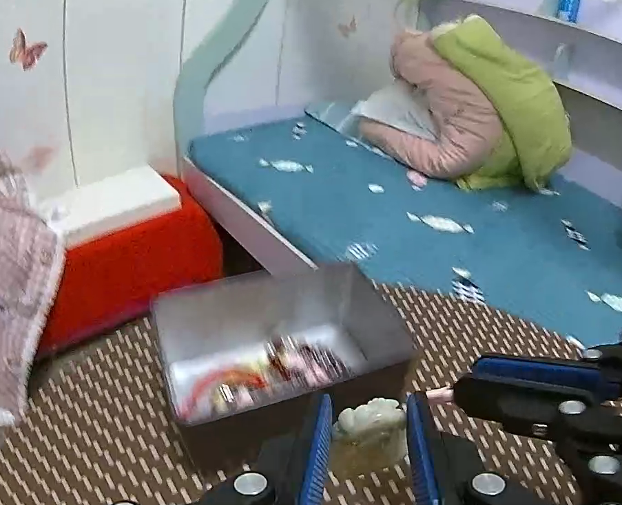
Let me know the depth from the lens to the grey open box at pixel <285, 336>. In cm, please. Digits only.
31.5

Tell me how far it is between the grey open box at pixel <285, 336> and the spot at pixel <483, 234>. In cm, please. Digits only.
87.2

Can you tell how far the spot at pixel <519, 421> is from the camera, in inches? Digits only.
4.6

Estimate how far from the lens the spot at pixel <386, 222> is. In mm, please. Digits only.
1047

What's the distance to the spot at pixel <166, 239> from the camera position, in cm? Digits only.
119.6

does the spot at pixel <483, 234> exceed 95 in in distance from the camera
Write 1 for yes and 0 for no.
0

